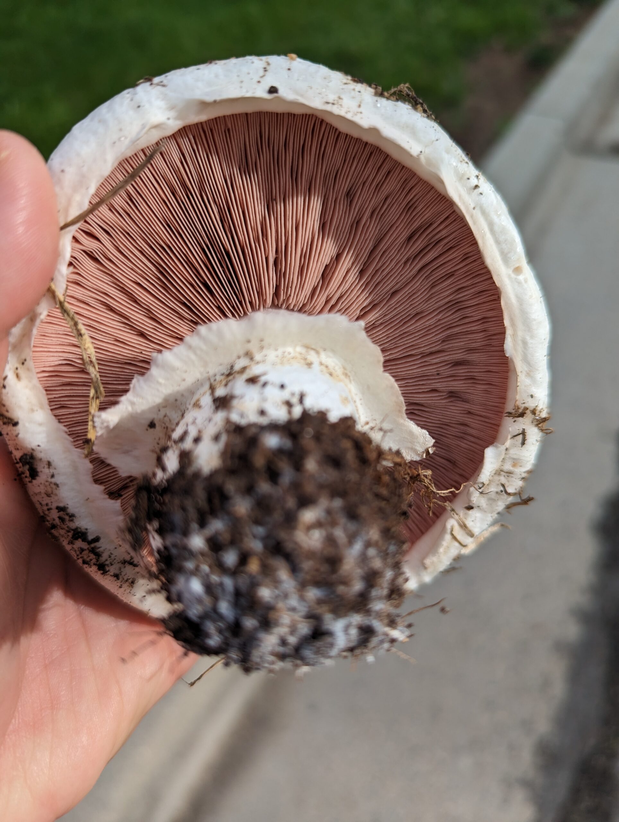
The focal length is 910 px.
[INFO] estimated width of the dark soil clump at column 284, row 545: 0.04 meters.
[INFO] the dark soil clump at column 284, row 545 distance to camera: 0.14 meters.
